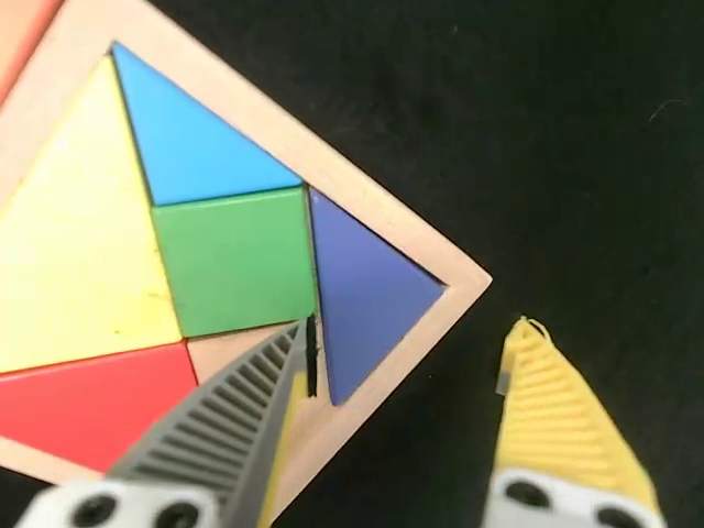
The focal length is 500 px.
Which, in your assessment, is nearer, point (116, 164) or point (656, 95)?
point (116, 164)

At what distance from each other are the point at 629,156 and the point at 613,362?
2.92 inches

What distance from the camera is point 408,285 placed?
142 mm

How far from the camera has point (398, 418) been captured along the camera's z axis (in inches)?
6.55

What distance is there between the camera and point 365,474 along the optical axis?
17.2 centimetres

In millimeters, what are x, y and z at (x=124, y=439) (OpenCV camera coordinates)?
(-61, 51, 142)

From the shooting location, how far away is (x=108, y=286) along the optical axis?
0.123 meters

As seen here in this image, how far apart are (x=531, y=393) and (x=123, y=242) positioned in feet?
0.319

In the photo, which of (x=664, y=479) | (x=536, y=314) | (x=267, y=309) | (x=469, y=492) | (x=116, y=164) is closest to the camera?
(x=116, y=164)

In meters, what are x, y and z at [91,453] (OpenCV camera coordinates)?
(-0.070, 0.055, 0.142)

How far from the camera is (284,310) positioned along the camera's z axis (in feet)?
0.445

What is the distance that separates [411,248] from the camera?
13.7 cm

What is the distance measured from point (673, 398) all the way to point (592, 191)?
0.101 metres

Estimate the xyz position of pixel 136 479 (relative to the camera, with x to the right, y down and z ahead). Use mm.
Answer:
(-31, 34, 77)

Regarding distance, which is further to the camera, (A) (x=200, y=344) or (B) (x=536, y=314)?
(B) (x=536, y=314)

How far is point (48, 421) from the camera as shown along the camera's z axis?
0.442 ft

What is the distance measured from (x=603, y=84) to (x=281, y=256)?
100mm

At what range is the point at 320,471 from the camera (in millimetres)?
168

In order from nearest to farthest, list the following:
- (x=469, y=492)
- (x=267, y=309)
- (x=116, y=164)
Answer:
(x=116, y=164), (x=267, y=309), (x=469, y=492)

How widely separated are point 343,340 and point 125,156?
74 mm

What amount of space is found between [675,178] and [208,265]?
14.2cm

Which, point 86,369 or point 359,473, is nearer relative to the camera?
point 86,369

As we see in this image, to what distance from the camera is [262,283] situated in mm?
131
